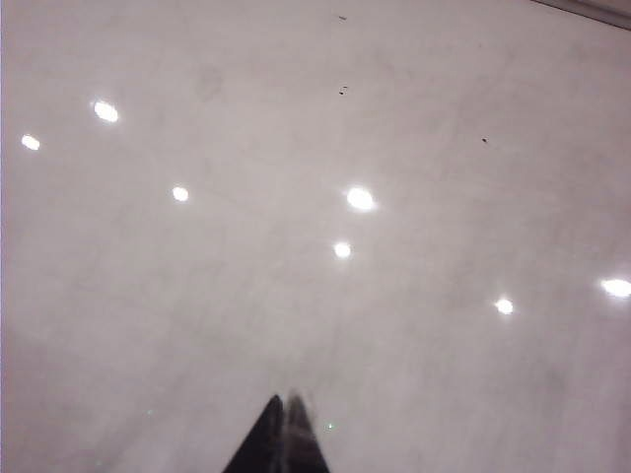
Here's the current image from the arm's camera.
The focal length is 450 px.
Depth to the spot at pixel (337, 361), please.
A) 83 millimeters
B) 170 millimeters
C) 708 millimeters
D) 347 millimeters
D
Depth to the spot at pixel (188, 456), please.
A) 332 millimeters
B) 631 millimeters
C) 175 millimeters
A
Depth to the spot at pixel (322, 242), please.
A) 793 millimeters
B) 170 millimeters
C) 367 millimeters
C
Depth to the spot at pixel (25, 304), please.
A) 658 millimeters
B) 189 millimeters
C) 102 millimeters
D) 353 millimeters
D
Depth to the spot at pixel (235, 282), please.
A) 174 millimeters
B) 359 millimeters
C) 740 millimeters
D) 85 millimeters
B
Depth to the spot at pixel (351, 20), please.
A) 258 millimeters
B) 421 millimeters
B
